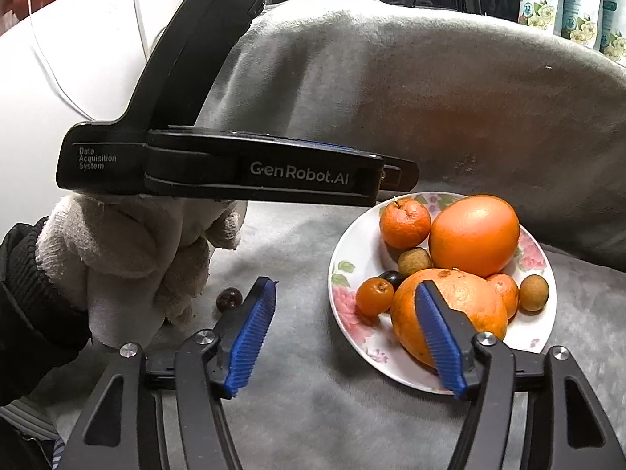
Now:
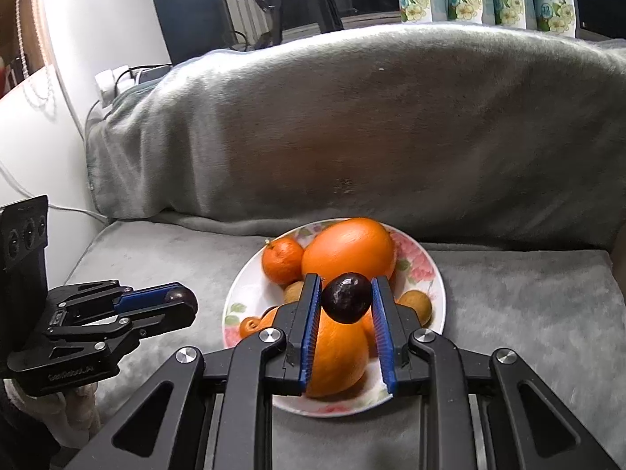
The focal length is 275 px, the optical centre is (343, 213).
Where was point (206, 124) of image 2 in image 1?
[340, 60]
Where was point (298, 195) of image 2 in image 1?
[417, 161]
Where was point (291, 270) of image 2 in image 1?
[420, 234]
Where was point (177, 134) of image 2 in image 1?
[290, 64]
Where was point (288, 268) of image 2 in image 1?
[417, 232]
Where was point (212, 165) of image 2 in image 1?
[329, 106]
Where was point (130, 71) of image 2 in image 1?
out of view
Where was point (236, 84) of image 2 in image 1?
[395, 29]
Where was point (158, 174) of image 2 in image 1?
[247, 104]
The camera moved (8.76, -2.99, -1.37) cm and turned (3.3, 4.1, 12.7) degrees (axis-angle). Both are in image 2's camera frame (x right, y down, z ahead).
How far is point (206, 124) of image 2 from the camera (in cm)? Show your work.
Same point in image 1: (340, 60)
Lens distortion: too large to triangulate
Depth by eye ~ 23.5 cm
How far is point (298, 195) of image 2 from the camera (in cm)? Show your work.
Same point in image 1: (417, 161)
Lens distortion: small
Without the rotation = (417, 161) rotated by (-3.3, -4.1, -12.7) degrees = (385, 165)
Shift in x = 385 - 298 = 87 px
Pixels from centre = 385 - 343 = 42 px
Depth = (focal length * move right - pixels from centre * move ahead) / shift = (275 * 8.76 - 42 * (-1.37)) / 87 = (2409 - (-57.54)) / 87 = 2466.54 / 87 = 28.4 cm
